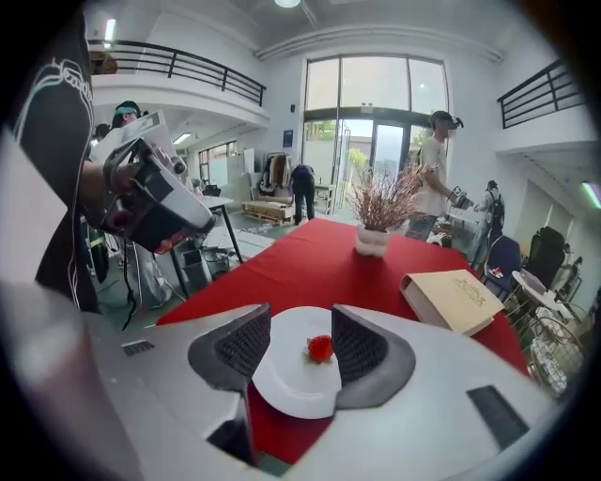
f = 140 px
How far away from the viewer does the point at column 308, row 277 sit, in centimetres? 31.4 centimetres, roughly.
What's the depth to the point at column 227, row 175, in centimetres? The camera is 406.4 centimetres from the point at column 227, row 175.
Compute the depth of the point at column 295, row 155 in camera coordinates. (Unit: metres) Roughly 3.410 metres.
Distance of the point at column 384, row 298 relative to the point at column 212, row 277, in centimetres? About 148.3 centimetres, straight-line.
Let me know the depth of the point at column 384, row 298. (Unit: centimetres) The point at column 384, row 298 sits about 25.5 centimetres away.
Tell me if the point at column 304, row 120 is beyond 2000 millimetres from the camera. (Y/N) Y
